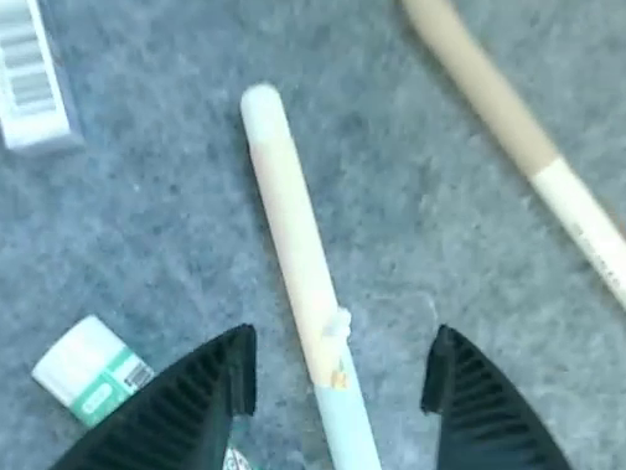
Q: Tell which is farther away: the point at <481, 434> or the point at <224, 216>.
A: the point at <224, 216>
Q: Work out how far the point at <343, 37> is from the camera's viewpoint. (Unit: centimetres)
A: 15.0 cm
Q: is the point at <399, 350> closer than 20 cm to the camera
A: yes
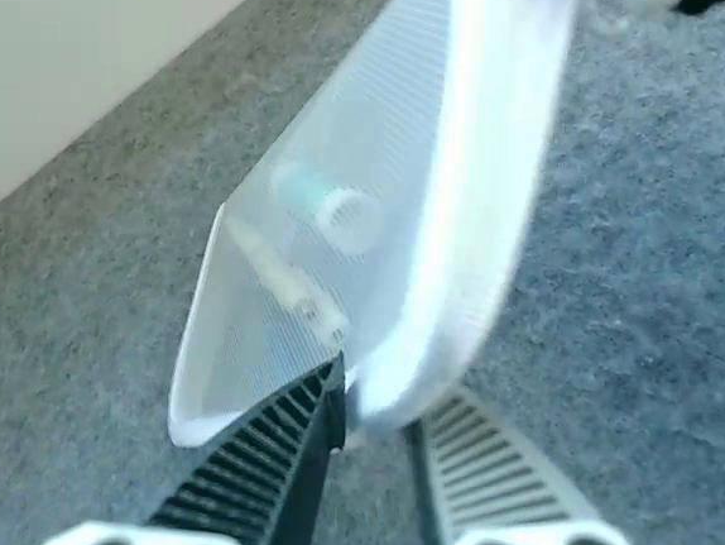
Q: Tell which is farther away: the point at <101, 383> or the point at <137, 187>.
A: the point at <137, 187>
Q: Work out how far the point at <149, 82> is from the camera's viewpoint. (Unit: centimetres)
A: 55.1 cm
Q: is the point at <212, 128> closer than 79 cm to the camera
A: yes
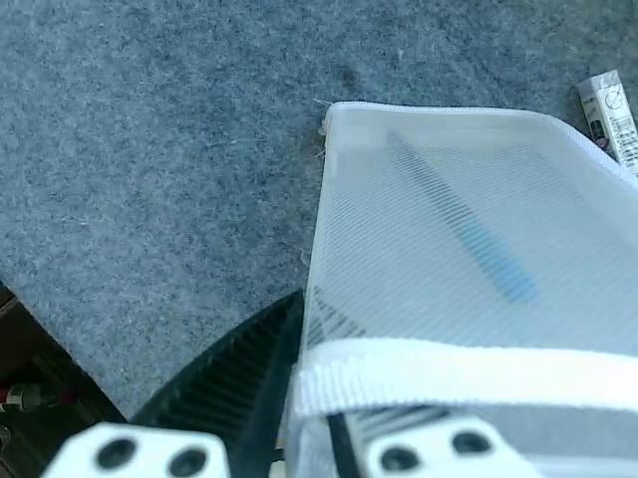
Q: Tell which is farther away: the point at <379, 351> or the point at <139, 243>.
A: the point at <139, 243>
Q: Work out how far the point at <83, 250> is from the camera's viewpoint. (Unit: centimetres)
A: 26.4 cm
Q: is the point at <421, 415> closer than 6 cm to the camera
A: no
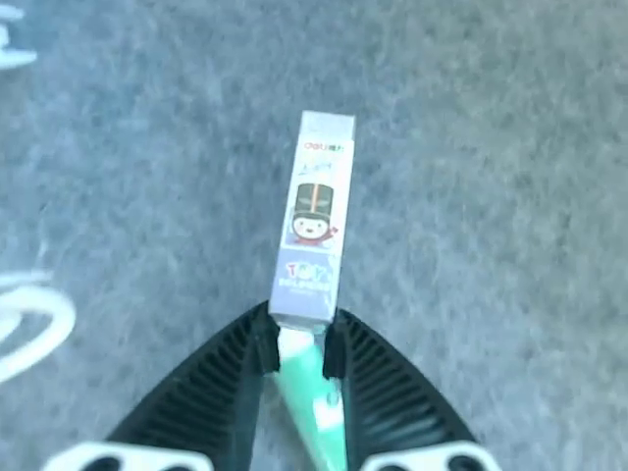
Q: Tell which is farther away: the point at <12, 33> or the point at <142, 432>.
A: the point at <12, 33>
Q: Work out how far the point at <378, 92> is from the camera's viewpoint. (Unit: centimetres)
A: 16.8 cm
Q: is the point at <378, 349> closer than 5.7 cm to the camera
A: no
